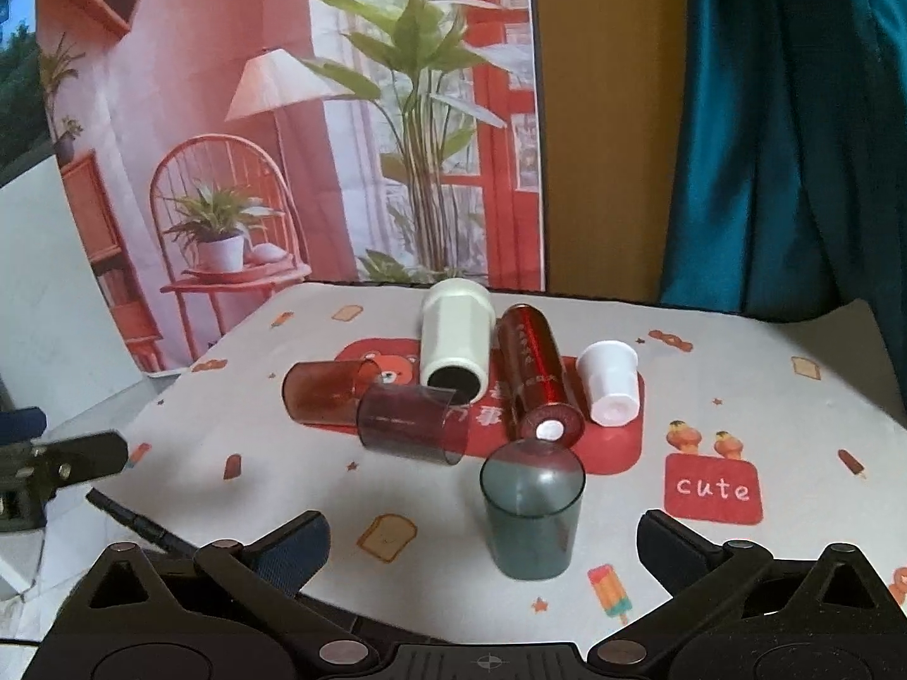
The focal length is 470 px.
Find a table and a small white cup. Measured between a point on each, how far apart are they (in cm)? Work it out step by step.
Table: at (791, 417), depth ≈ 44.2 cm
Small white cup: at (609, 382), depth ≈ 43.8 cm
Difference across the image ≈ 22.4 cm
Depth difference = 44.2 - 43.8 = 0.4 cm
Total distance = √(difference across the image² + depth difference²) = √(22.4² + 0.4²) = 22.4 cm
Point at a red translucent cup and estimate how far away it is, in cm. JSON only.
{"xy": [321, 391], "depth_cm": 45.7}
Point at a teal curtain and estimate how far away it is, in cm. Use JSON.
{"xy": [823, 138], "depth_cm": 34.2}
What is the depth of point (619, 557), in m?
0.348
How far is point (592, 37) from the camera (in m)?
0.521
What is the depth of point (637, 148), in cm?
57.5
